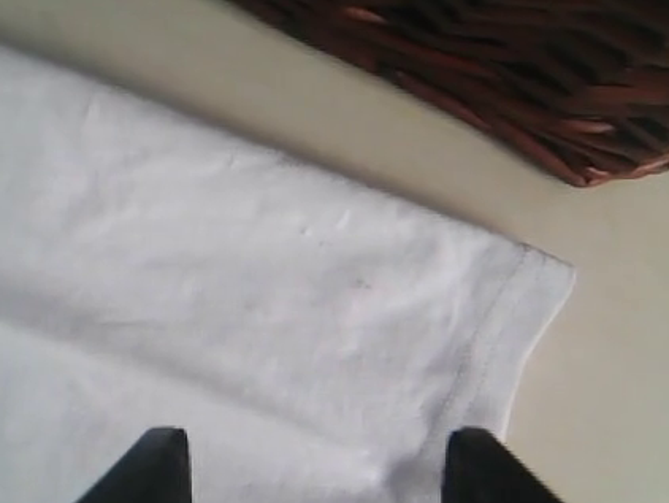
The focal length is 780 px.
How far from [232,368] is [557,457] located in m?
0.114

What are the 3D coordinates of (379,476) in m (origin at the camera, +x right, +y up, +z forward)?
(0.015, -0.073, 0.253)

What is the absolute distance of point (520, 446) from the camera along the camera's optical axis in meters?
0.264

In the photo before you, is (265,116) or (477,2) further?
(265,116)

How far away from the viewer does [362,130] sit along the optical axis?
27.2 cm

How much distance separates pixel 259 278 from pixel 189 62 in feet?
0.255

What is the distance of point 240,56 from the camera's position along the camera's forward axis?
26.9 cm

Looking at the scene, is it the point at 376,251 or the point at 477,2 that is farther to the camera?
the point at 376,251

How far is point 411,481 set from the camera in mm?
255

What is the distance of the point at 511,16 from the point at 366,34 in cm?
5.4

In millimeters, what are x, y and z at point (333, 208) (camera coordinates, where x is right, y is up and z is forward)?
(0, 14, 262)

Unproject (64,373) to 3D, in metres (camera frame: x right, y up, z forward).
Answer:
(-0.083, -0.038, 0.239)

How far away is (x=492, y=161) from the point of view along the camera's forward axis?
0.912 ft

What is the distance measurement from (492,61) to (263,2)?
0.254ft

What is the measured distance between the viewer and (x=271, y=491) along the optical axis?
24.6 centimetres

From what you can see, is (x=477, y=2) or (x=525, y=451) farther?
(x=525, y=451)

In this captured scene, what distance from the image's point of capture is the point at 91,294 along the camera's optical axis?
0.243 metres

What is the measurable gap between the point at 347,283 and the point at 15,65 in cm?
12.9

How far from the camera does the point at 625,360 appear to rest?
10.82 inches

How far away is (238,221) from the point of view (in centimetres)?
25.5

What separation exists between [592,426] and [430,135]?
11.4cm
